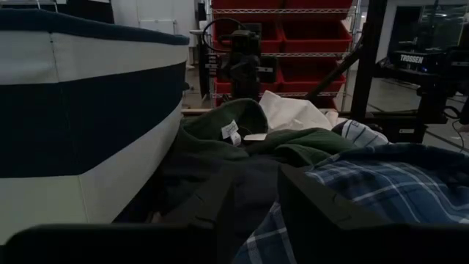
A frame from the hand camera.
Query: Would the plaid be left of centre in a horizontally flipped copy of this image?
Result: Yes.
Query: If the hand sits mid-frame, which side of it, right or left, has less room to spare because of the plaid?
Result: Right.
